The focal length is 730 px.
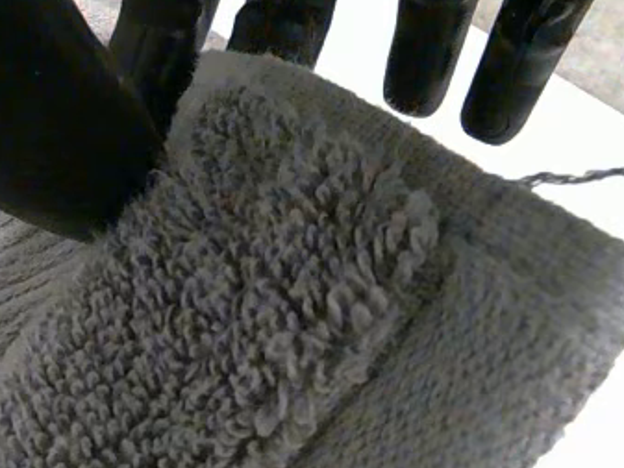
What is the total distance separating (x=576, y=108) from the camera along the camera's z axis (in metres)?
0.64

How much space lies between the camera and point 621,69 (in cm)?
64.7

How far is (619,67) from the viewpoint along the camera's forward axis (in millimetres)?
648

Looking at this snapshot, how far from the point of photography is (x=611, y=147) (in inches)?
23.97
